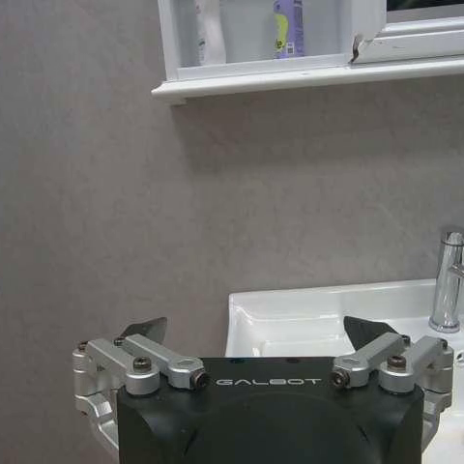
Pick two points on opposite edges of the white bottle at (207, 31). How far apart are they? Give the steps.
True span ~ 3.6 cm
Edge pixels: (199, 32), (222, 31)
Apparent span = sqrt((222 - 199)**2 + (32 - 31)**2) = 23 px
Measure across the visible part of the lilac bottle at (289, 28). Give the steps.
True span ~ 4.0 cm
Edge pixels: (276, 29), (302, 28)
Apparent span = sqrt((302 - 276)**2 + (29 - 28)**2) = 26 px
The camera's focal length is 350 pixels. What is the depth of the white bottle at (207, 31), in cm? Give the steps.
Distance from the camera = focal length * true span / apparent span = 350 * 3.6 / 23 = 54.8 cm
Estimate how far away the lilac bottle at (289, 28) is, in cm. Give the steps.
Distance from the camera = focal length * true span / apparent span = 350 * 4.0 / 26 = 53.8 cm
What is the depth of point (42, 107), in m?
0.615
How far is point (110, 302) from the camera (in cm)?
70.8
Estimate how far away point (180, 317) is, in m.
0.713
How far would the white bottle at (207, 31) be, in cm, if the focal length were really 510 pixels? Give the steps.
Distance from the camera = focal length * true span / apparent span = 510 * 3.6 / 23 = 79.8 cm
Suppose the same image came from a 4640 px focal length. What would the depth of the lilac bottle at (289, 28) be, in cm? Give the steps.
Distance from the camera = focal length * true span / apparent span = 4640 * 4.0 / 26 = 713.8 cm
